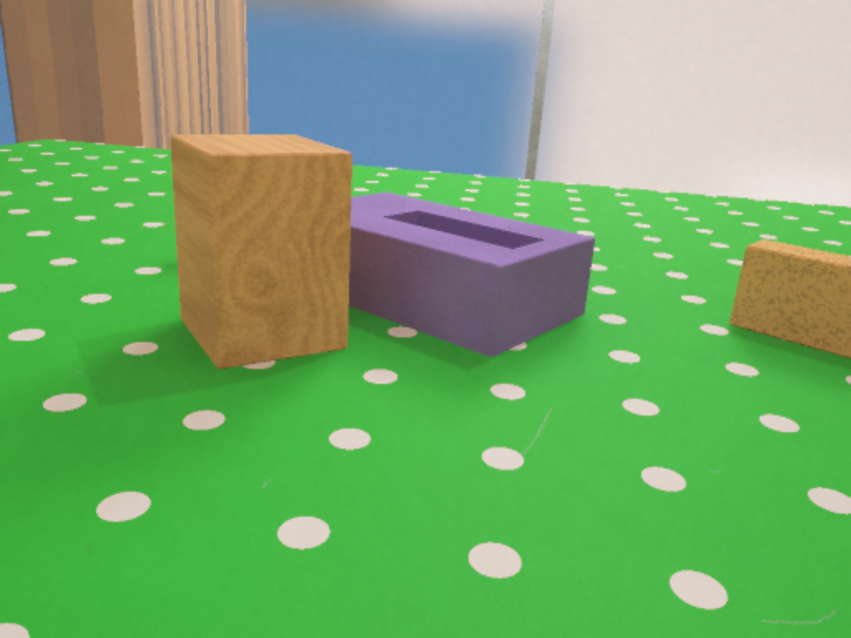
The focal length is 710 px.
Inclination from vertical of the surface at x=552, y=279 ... 0°
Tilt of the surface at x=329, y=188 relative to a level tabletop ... 90°
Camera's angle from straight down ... 70°
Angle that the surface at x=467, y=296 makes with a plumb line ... 0°
